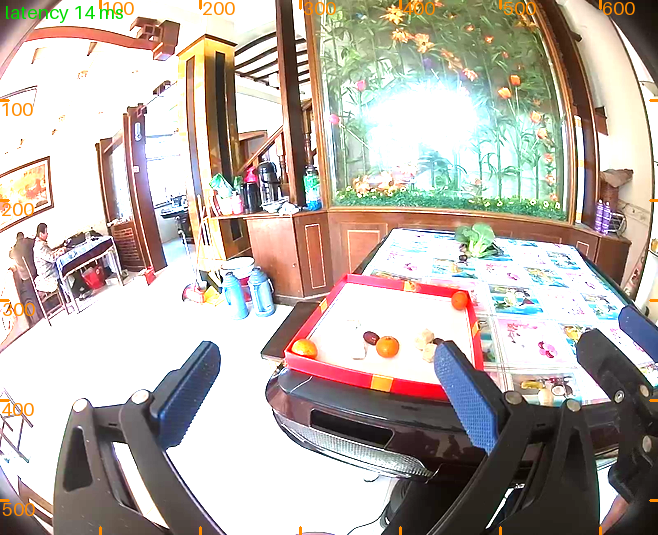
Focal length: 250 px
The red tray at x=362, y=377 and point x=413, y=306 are 21.7 cm apart.
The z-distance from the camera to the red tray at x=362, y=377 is 28.6 cm.
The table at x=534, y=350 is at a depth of 29.2 cm.
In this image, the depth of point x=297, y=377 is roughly 31.7 cm.
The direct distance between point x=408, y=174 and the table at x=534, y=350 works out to 143.7 cm.
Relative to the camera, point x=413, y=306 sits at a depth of 45.6 cm.
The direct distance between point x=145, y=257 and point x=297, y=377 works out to 373.1 cm.
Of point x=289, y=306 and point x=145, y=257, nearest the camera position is point x=289, y=306.
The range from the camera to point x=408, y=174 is 149.9 cm.
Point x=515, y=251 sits 67.0 cm from the camera.
